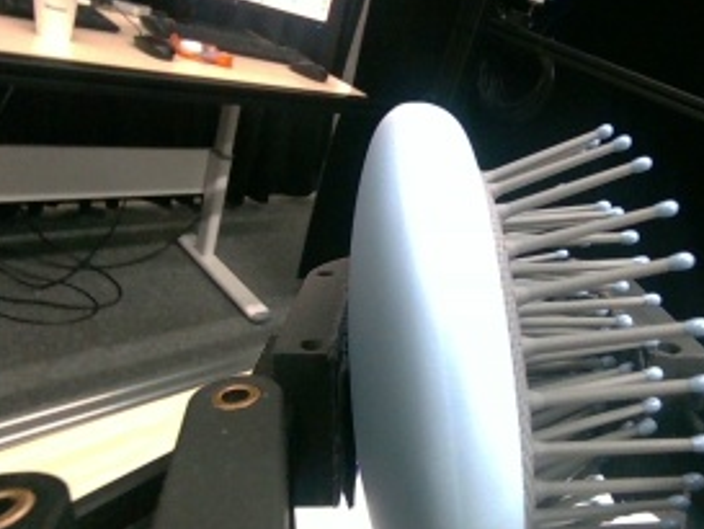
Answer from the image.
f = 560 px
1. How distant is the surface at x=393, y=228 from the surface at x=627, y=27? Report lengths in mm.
About 1354 mm, straight-line.
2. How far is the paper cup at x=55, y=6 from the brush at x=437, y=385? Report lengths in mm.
That's roughly 1181 mm.
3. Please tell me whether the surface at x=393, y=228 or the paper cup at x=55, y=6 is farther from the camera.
I think the paper cup at x=55, y=6.
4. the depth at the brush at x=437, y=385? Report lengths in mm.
Approximately 60 mm.
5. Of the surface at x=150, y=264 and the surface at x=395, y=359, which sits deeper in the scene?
The surface at x=150, y=264, by depth.
